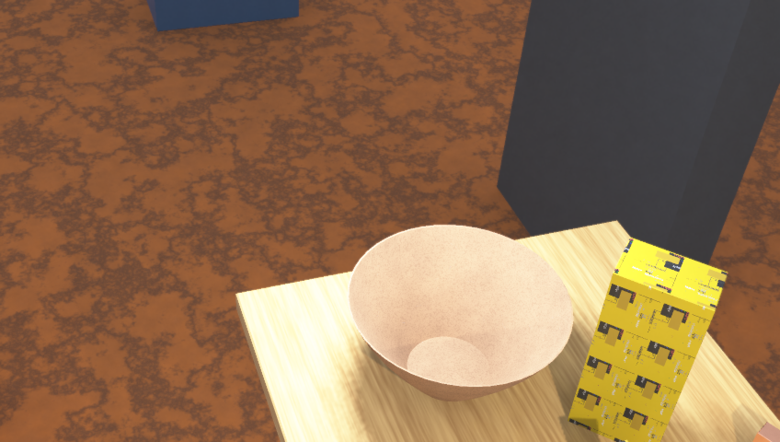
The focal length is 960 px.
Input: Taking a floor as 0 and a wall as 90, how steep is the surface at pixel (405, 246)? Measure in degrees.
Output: ~63°
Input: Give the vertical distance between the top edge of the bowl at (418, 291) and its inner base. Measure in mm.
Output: ~114 mm
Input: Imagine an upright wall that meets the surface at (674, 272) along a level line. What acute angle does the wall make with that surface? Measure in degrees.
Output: ~90°
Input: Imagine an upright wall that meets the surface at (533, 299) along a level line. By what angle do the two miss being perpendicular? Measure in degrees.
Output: ~58°
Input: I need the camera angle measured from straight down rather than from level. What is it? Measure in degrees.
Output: ~50°
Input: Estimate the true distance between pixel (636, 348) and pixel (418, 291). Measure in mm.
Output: ~281 mm
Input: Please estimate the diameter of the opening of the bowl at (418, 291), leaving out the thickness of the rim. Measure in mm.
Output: ~245 mm
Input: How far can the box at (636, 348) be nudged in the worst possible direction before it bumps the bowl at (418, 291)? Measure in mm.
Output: ~24 mm
